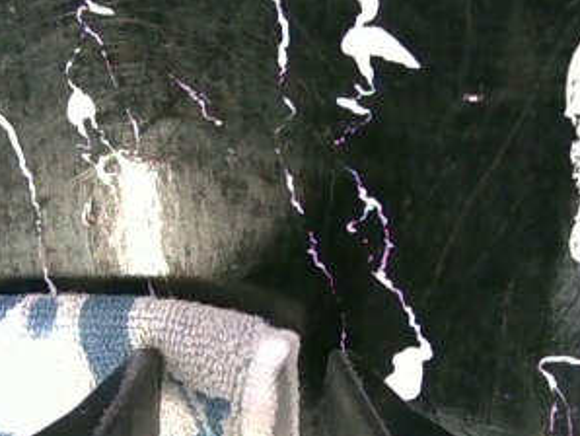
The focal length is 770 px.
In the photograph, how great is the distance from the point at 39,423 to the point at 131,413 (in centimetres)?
5.7

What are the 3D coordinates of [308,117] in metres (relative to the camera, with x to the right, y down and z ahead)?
(0.003, -0.018, 0.142)

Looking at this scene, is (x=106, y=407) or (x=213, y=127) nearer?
(x=106, y=407)

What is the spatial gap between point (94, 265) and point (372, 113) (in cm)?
6.4

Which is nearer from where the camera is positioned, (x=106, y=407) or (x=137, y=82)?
(x=106, y=407)

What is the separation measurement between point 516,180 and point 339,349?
0.044 m

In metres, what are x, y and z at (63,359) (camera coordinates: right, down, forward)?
(-0.045, 0.028, 0.148)

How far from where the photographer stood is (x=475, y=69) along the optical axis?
135 mm

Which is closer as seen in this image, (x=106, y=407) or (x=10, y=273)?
(x=106, y=407)

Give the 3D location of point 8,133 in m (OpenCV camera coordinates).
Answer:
(-0.057, -0.017, 0.152)

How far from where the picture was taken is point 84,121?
5.85 inches

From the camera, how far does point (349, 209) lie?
0.144m

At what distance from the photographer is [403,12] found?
135mm

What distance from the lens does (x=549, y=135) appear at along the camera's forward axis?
136 mm

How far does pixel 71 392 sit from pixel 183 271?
3.4cm

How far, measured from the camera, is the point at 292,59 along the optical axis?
0.140 m

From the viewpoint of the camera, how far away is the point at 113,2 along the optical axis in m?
0.143

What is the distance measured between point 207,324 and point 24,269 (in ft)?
0.144

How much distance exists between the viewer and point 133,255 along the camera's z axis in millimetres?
153

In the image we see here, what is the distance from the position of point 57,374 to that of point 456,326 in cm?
7.9

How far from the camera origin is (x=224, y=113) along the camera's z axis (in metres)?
0.144
